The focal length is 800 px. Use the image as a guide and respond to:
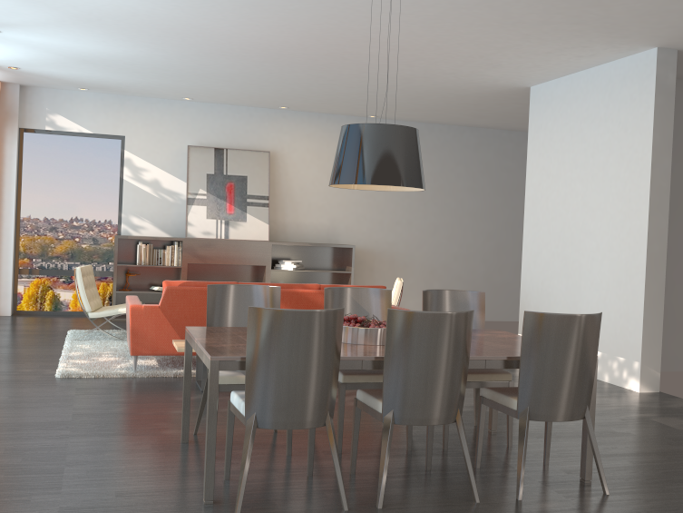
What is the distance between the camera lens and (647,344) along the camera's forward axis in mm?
7350

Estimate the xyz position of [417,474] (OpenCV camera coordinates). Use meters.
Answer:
(0.43, 1.22, 4.51)

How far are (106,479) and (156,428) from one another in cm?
111

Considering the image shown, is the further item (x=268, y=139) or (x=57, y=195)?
(x=268, y=139)

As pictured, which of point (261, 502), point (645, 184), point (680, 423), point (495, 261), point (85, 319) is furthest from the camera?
point (495, 261)

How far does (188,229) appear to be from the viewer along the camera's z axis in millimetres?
11429

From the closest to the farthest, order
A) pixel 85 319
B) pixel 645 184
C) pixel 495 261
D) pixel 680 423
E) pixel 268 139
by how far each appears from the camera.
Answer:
pixel 680 423, pixel 645 184, pixel 85 319, pixel 268 139, pixel 495 261

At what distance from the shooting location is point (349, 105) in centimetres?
1143

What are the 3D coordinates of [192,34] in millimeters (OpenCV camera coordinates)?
(-1414, -2104, 7637)

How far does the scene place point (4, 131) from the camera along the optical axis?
35.7 feet

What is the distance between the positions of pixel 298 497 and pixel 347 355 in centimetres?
74

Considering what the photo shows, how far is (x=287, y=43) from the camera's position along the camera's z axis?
306 inches

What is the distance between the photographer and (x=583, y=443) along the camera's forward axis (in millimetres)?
4509

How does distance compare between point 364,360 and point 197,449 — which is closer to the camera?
point 364,360

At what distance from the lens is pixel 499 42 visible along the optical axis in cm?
735

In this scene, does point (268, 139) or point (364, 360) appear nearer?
point (364, 360)

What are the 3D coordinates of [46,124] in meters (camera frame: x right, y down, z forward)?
(-4.08, -1.82, 11.16)

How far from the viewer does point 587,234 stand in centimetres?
821

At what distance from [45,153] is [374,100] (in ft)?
15.2

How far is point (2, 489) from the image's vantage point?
13.0 feet

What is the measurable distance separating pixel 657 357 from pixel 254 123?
22.6 feet

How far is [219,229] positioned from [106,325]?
6.98 ft

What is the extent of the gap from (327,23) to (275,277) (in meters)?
5.63
